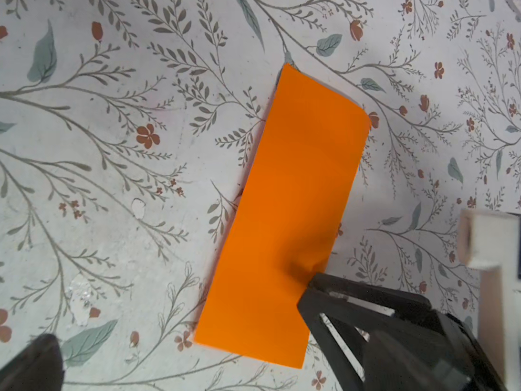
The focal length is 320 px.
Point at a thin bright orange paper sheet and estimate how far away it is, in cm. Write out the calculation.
Pixel: (279, 242)
Edge pixels: (247, 355), (324, 85)
Apparent span = √((324 - 247)² + (355 - 85)²) = 281 px
True span ≈ 20.0 cm
Depth = focal length · true span / apparent span = 320 · 20.0 / 281 = 22.8 cm
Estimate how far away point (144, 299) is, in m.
0.200
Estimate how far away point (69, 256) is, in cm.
18.2
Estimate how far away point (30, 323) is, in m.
0.174
